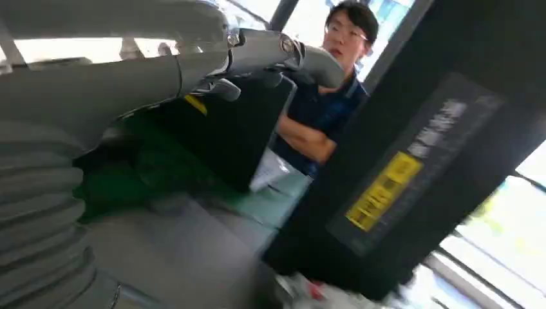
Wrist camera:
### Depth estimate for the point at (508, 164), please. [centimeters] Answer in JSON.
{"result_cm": 25.9}

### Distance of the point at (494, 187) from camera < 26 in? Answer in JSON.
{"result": true}

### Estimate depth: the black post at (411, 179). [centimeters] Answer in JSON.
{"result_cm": 29.8}

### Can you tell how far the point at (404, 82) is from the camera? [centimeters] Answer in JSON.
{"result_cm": 28.3}

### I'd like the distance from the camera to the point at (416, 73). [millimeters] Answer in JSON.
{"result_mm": 276}

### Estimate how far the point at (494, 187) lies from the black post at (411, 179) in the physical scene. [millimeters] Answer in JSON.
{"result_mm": 74}

